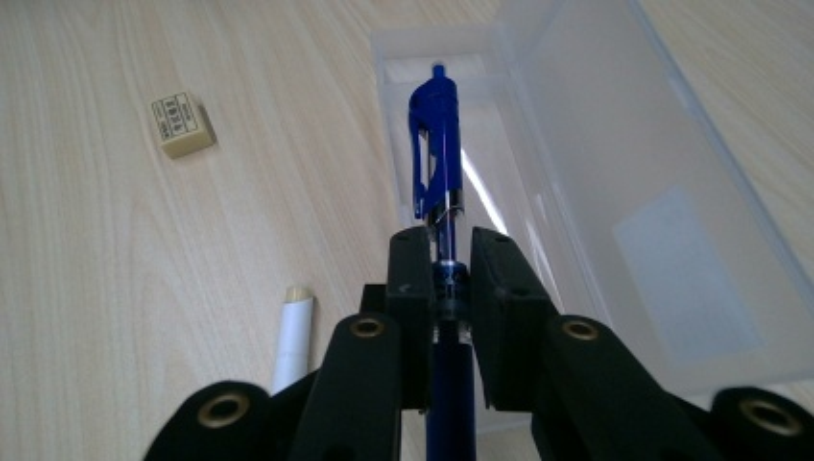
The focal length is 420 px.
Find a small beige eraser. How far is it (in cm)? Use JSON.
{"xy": [179, 121], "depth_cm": 21.1}
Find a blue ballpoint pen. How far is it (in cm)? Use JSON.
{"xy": [432, 100], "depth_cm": 11.9}
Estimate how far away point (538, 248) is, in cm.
20.1
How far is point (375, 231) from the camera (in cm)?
20.2
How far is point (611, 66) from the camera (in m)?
0.164
